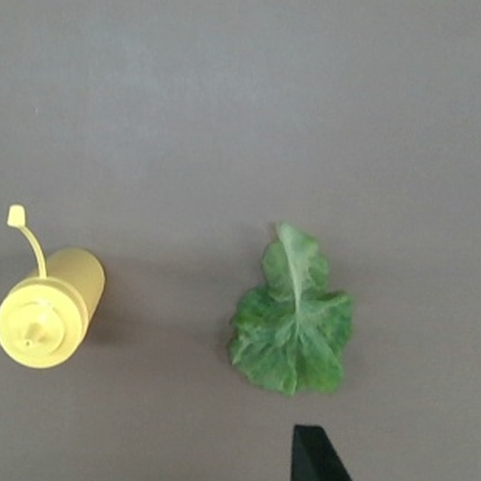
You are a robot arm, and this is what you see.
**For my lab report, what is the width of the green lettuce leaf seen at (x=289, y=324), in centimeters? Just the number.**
10.7

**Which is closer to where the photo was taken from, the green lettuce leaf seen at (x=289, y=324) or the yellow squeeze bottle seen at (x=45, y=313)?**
yellow squeeze bottle

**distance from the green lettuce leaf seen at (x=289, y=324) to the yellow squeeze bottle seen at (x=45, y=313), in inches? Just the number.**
9.9

